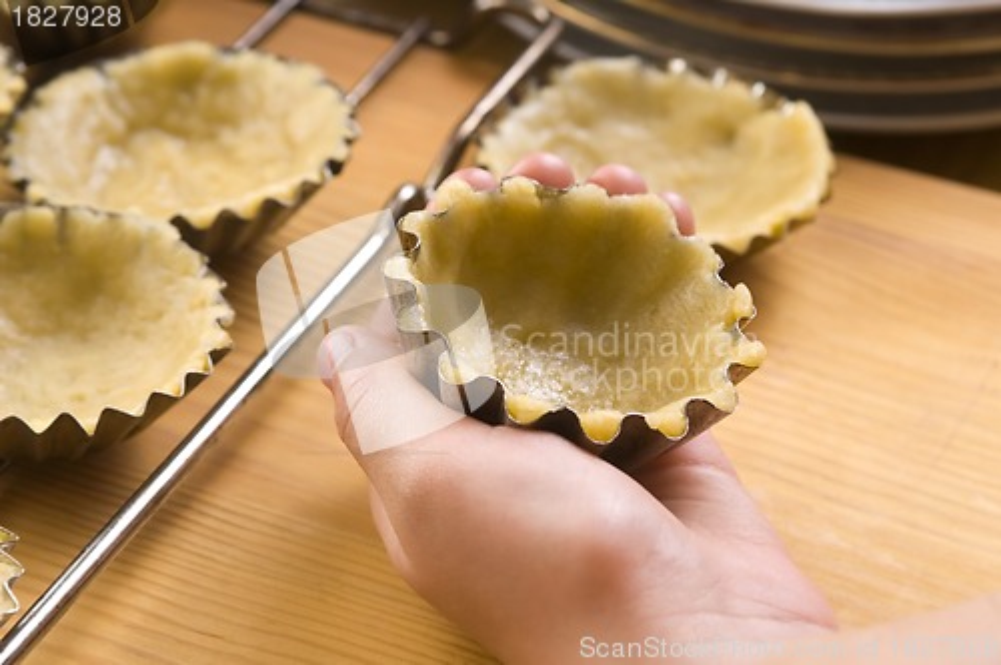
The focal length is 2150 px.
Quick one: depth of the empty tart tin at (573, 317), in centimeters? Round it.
The empty tart tin at (573, 317) sits about 47 centimeters away.
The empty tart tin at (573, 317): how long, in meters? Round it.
Looks like 0.08 meters.
